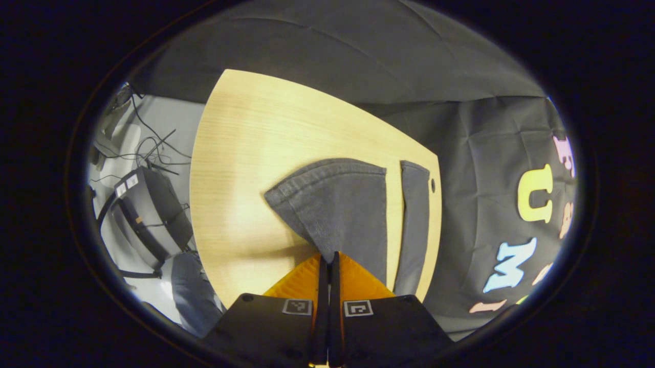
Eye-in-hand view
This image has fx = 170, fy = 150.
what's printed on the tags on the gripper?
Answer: Black and white square marker patterns
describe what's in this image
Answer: A gripper with orange fingers is at a piece of dark grey fabric on a light wooden surface, with black cloth, colorful letters and a black bag around it.
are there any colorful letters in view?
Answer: Yes, on the right side.
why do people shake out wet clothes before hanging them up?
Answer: It loosens wrinkles and helps them dry smoother.
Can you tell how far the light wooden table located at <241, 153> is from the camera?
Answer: 153 mm.
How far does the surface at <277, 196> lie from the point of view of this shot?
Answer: 168 mm.
